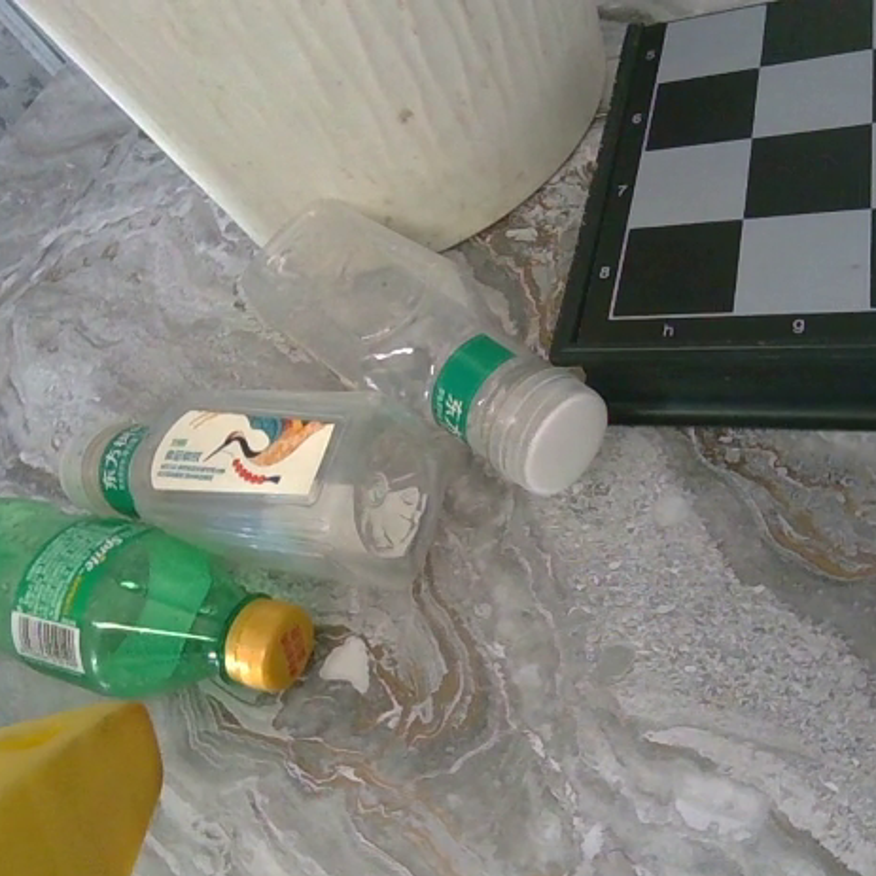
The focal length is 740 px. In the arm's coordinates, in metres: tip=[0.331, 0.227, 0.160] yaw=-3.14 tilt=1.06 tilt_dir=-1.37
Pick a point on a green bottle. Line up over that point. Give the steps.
Green bottle: at (99, 596)
Spot straight below the gripper: (694, 841)
Offset right in the image ≈ -0.177 m
Offset up in the image ≈ 0.075 m
Image right, in the arm's axes = (cos(yaw), sin(yaw)) = (cos(-3.14), sin(-3.14)) = (-1.000, -0.002)
Image up, in the arm's axes = (-sin(yaw), cos(yaw)) = (0.002, -1.000)
Move = offset right * image right + offset up * image up = -0.177 * (-1.000, -0.002) + 0.075 * (0.002, -1.000) = (0.177, -0.075) m
Goal = tip + move = (0.331, 0.227) + (0.177, -0.075) = (0.508, 0.152) m
Length of the move = sqrt(0.177^2 + (-0.075)^2) = 0.192 m
Lined up before the move (within 0.02 m)? 0.192 >= 0.02, so no
